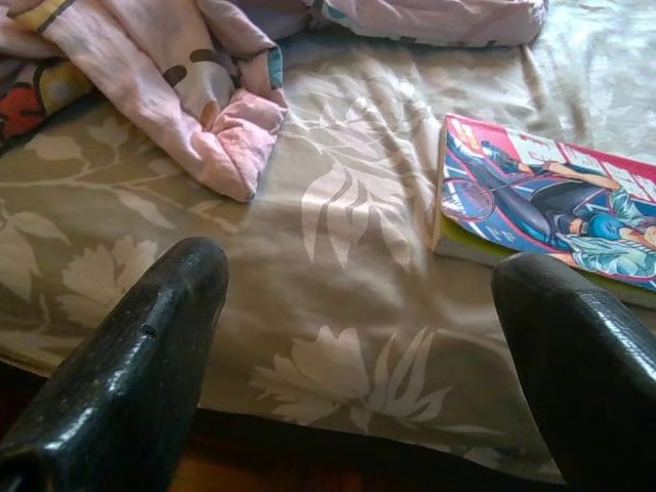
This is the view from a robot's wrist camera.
further back: the spot at pixel column 558, row 99 or the spot at pixel column 469, row 404: the spot at pixel column 558, row 99
farther target (the spot at pixel column 492, row 180, the spot at pixel column 392, row 336): the spot at pixel column 492, row 180
viewer distance to the spot at pixel column 285, row 373: 12 in
estimated depth of the spot at pixel column 79, row 125: 12 in
range the spot at pixel column 492, row 180 to the spot at pixel column 392, row 336: 6 in
lens-to-spot at pixel column 620, row 38 distance: 21 in
